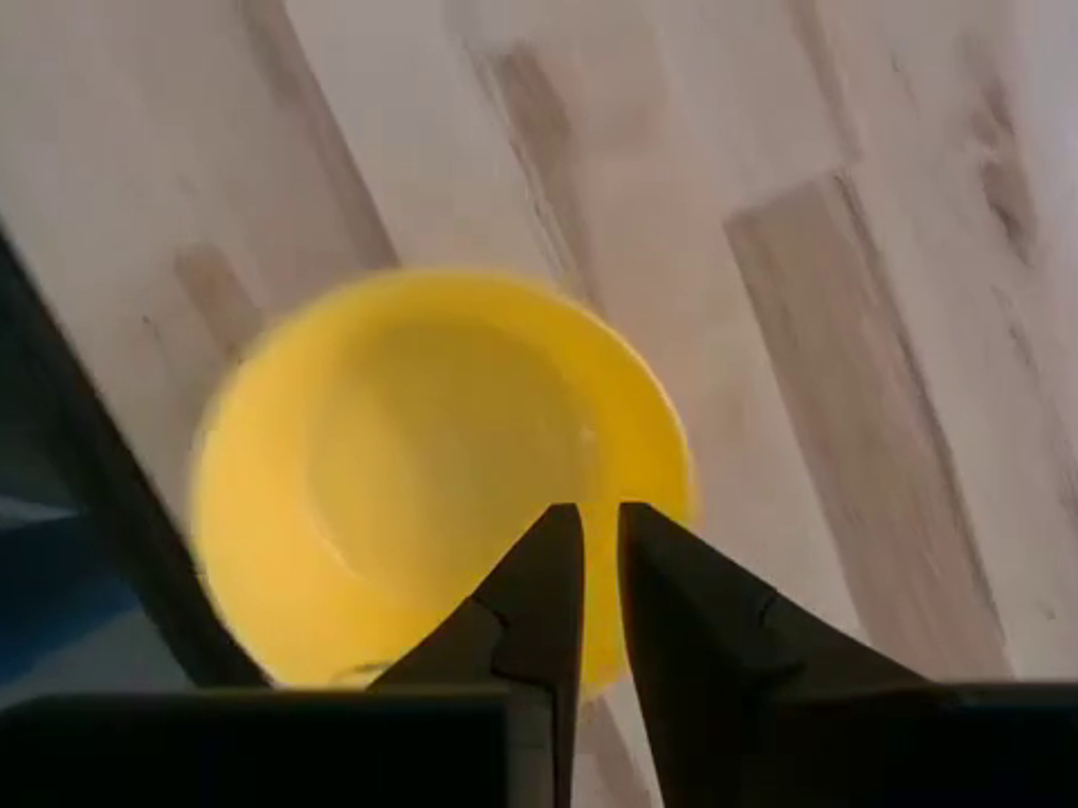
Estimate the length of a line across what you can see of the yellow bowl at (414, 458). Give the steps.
Physical size: about 11.7 cm
Edge pixels: (195, 468), (695, 495)
Apparent size = sqrt((695 - 195)^2 + (495 - 468)^2) = 501 px
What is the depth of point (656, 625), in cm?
8.3
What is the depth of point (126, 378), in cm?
21.2
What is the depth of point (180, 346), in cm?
21.1
